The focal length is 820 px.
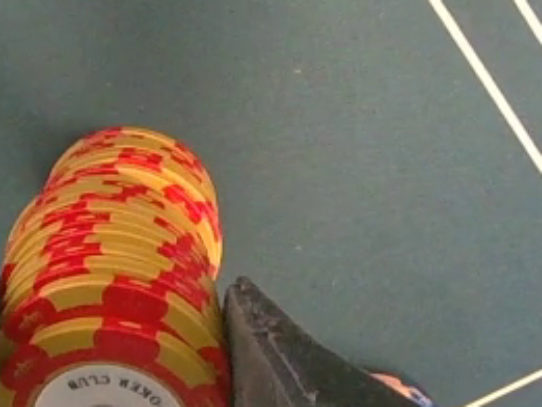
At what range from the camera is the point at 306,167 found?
0.604 feet

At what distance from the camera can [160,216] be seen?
145mm

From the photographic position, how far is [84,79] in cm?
17.3

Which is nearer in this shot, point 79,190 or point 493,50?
point 79,190

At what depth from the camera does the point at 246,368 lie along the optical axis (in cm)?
12.2

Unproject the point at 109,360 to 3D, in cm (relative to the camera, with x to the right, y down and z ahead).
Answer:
(-2.4, 2.3, 12.0)

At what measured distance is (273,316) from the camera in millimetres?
124

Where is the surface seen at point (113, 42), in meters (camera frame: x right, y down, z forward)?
(-0.034, -0.034, 0.170)

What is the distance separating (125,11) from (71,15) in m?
0.012

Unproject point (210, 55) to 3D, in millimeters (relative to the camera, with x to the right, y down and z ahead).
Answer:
(-13, -31, 173)

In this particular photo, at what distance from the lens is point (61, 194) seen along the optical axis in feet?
0.489

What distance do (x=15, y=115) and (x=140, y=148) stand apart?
0.032 metres

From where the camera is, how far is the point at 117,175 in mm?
155

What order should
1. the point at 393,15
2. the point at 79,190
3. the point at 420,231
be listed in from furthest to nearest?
1. the point at 420,231
2. the point at 393,15
3. the point at 79,190

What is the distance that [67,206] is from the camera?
14.3 cm

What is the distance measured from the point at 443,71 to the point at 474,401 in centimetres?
8.5

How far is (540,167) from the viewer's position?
18.6 cm

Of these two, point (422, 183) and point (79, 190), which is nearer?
point (79, 190)

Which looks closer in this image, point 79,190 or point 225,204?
point 79,190

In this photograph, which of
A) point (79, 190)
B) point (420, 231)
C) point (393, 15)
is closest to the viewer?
point (79, 190)

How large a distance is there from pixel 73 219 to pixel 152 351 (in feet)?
0.103

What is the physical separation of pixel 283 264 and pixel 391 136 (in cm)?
3.9

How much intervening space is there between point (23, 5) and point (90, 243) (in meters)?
0.063
